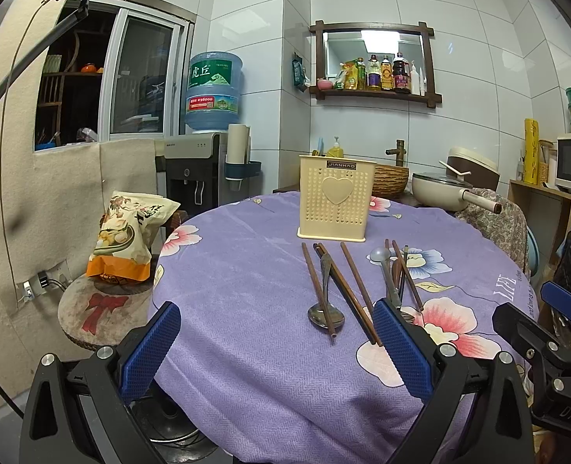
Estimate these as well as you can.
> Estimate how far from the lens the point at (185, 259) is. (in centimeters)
Along the camera's viewing axis, the point at (185, 259) is 34.0 centimeters out.
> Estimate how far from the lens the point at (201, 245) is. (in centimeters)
Along the camera's viewing axis, the point at (201, 245) is 39.2 centimeters out.
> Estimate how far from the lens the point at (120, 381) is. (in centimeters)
Along the camera's viewing axis, the point at (120, 381) is 5.1 centimeters out.
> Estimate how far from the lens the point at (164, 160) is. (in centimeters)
Along the camera's viewing axis, the point at (164, 160) is 100.9 centimeters out.
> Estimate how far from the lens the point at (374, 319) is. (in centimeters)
Along the camera's viewing axis, the point at (374, 319) is 10.9 centimeters out.
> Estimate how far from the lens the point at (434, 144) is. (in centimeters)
Along the camera's viewing axis, the point at (434, 144) is 107.8 centimeters out.
